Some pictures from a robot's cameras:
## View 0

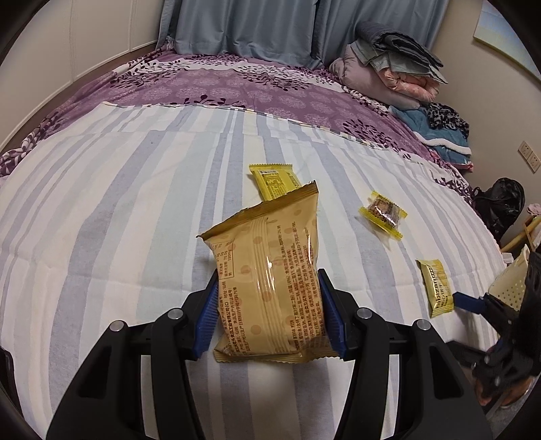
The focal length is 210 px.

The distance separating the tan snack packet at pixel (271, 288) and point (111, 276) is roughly 5.1 inches.
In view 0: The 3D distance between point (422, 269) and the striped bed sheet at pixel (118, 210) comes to 13.4 inches.
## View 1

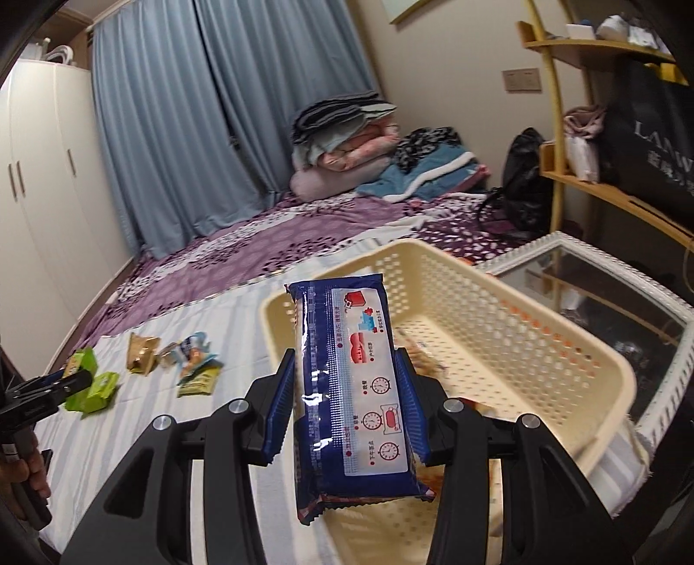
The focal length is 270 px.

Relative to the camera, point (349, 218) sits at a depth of 40.2 inches.
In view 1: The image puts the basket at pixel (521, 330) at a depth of 7.2 inches.
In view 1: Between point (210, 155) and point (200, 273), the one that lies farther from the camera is point (210, 155).
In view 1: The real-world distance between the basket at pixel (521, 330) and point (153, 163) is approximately 71.7 inches.
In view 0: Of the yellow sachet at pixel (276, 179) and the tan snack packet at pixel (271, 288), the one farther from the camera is the yellow sachet.
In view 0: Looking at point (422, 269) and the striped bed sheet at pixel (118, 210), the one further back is point (422, 269).
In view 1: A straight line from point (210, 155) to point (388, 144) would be 40.4 inches long.
